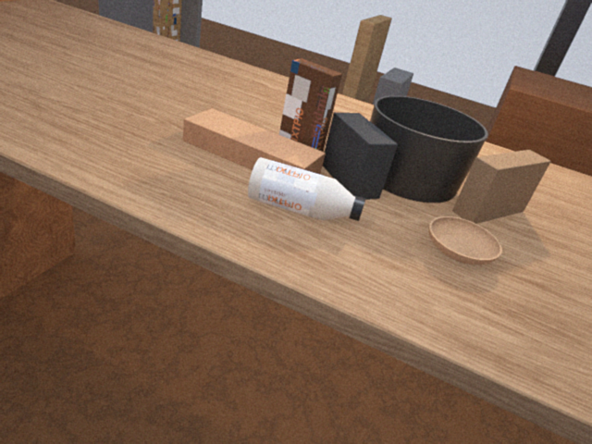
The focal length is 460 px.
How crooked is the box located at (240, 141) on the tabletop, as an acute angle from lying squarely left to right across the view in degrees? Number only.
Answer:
28
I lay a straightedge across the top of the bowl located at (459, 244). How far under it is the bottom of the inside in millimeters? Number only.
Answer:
18
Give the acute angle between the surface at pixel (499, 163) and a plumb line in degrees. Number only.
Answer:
89
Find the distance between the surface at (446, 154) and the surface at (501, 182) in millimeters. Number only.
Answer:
84
